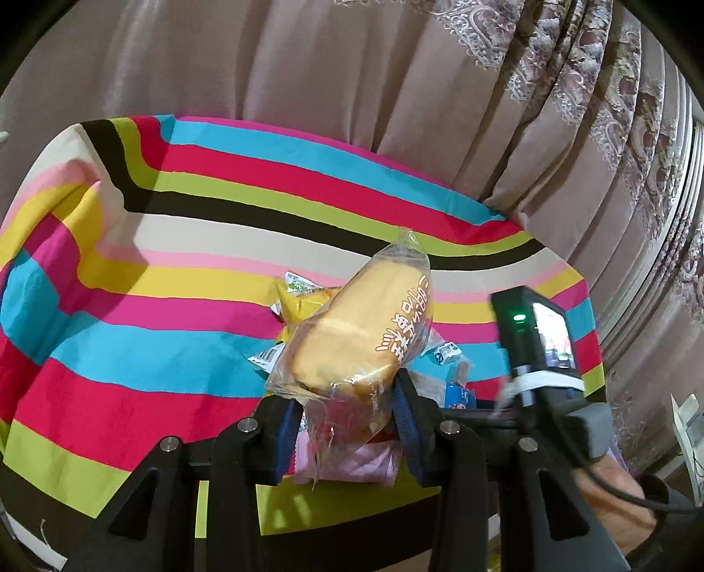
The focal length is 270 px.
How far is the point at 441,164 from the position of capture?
1.664ft

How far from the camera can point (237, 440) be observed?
69 mm

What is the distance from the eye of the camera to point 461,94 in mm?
370

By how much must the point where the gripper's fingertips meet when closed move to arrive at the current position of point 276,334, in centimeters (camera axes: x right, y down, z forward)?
(-6.8, -0.5, 12.5)

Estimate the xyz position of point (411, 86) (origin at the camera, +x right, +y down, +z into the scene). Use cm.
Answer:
(11.6, -39.9, 37.0)

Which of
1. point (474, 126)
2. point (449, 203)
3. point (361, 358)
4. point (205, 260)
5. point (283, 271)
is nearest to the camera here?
point (361, 358)

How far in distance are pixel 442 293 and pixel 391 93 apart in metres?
0.384

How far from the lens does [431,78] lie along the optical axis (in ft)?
1.156

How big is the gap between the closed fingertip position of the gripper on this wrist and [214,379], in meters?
0.127

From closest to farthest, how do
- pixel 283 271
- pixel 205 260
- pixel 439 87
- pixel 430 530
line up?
pixel 430 530, pixel 205 260, pixel 283 271, pixel 439 87

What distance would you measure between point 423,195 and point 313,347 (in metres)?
0.514

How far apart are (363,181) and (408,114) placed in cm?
16.8

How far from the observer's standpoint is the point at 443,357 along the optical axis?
30.0 centimetres

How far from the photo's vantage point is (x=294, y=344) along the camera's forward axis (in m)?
0.120

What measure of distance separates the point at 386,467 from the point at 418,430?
12.6cm

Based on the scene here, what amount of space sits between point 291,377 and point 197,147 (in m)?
0.432

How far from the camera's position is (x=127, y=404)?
0.143 metres

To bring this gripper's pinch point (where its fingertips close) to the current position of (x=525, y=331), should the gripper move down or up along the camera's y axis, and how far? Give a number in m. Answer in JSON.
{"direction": "up", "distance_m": 0.020}

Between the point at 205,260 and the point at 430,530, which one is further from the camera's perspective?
the point at 205,260

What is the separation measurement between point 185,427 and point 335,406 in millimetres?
129

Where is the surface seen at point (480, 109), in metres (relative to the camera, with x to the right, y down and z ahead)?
(0.263, -0.386, 0.389)

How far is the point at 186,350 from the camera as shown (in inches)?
7.94

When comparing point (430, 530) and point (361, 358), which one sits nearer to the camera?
point (361, 358)

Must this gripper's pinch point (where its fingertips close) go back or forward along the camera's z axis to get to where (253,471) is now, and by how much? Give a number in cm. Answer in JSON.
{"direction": "back", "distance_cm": 6.7}

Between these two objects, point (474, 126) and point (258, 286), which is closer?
point (258, 286)

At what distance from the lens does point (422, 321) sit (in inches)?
5.57

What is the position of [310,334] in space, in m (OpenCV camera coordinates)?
(-0.016, 0.014, 0.120)
